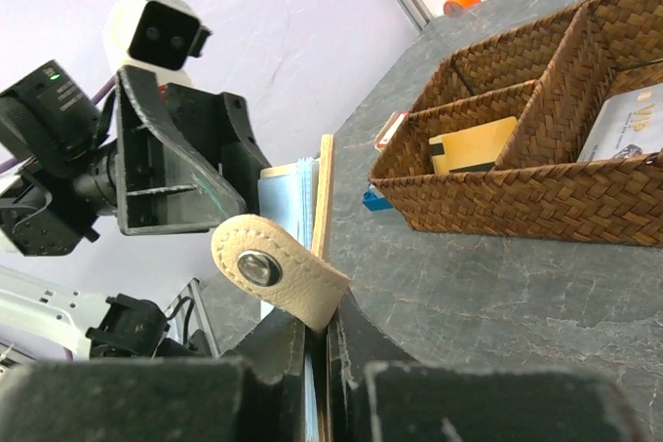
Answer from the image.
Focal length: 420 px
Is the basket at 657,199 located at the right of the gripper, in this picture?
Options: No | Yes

Yes

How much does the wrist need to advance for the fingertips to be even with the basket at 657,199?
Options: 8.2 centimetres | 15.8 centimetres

8.2 centimetres

